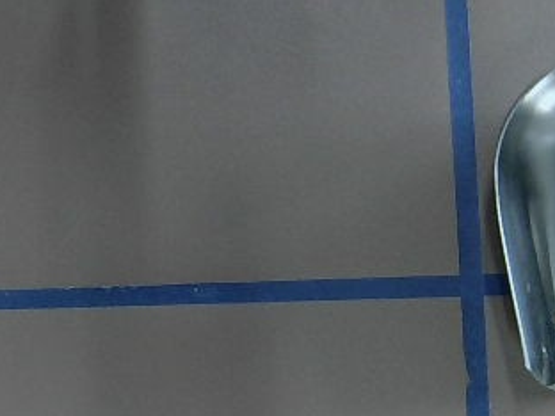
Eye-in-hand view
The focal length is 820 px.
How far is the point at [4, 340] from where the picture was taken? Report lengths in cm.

The distance between the lens and the point at [4, 340] is 39.3 cm.

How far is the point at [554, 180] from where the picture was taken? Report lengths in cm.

The distance between the lens and the point at [554, 180] is 36.5 cm.

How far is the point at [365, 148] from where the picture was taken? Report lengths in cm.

The distance between the lens and the point at [365, 148] is 40.0 cm.

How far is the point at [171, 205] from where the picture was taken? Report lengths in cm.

The distance between the lens and the point at [171, 205] is 39.9 cm.

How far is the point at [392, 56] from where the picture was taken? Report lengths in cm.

The distance between the lens and the point at [392, 56] is 40.4 cm.

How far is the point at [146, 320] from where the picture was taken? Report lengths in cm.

The distance between the lens and the point at [146, 320] is 39.3 cm.

